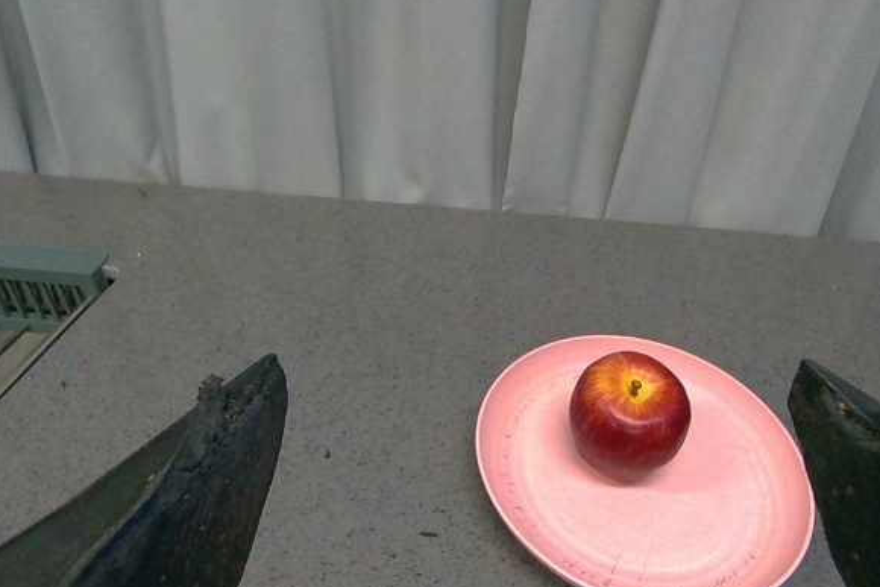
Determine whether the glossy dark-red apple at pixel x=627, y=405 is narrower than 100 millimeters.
yes
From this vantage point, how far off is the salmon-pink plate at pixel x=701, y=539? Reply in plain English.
The salmon-pink plate at pixel x=701, y=539 lies at roughly 38.0 centimeters from the camera.
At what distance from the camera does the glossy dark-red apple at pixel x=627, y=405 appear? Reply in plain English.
The glossy dark-red apple at pixel x=627, y=405 appears at a camera distance of 38.6 centimeters.
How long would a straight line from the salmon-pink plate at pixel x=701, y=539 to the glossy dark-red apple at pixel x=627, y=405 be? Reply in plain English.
The direct distance between the salmon-pink plate at pixel x=701, y=539 and the glossy dark-red apple at pixel x=627, y=405 works out to 9.6 centimeters.
